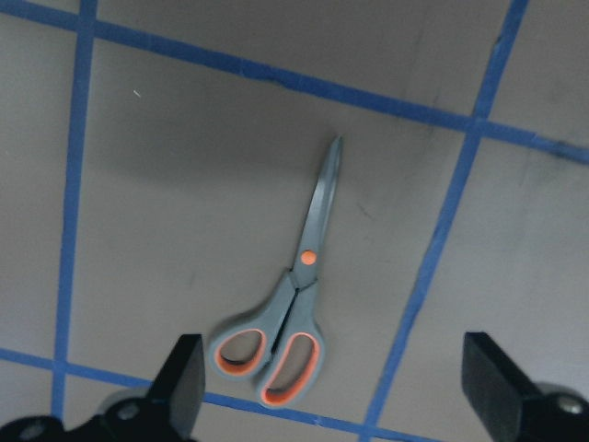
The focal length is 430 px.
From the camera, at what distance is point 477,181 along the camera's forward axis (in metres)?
0.267

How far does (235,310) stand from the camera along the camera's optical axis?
29.9cm

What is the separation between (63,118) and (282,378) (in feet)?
0.750

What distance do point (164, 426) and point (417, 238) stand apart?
220 millimetres

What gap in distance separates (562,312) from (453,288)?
0.079 metres

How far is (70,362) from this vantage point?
310 millimetres

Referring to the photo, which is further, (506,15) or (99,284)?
(99,284)

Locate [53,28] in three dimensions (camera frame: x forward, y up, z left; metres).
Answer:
(0.247, 0.112, 0.143)

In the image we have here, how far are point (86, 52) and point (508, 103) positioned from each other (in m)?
0.253

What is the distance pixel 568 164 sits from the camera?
26.5cm

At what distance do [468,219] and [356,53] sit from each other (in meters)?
0.126

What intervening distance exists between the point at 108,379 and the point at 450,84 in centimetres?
31.0

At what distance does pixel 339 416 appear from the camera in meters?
0.320

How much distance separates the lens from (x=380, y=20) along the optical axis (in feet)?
0.804

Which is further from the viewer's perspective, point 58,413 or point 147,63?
point 58,413

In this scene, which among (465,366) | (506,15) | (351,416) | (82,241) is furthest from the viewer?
(351,416)

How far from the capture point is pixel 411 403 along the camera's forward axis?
31.6 cm

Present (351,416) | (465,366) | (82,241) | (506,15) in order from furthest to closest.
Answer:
1. (351,416)
2. (82,241)
3. (506,15)
4. (465,366)

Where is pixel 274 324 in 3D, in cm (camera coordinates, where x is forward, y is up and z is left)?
(29.0, -7.1, 1.6)

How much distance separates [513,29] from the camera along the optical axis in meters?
0.244

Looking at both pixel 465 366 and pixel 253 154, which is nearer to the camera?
pixel 465 366

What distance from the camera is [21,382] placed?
31.5 cm

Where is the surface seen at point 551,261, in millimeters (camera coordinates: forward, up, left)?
(282, -28, -168)
